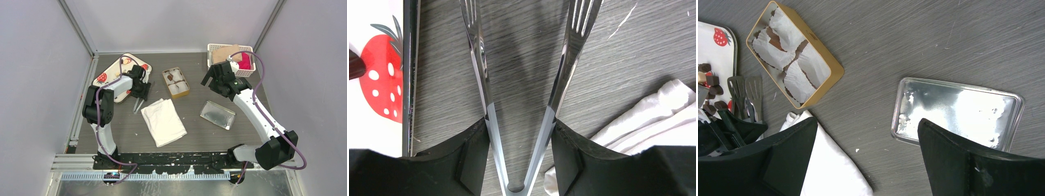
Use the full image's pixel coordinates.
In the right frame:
Operator check: the gold tin at pixel [820, 90] left or right of TCP?
left
how far to the silver lid at pixel [955, 112] from the fingertips
Give it in millimetres. Just the number.
219
Along the tool's pointing axis, how far past the tip is the gold tin at pixel [820, 90], in millimetres? Just the number.
155
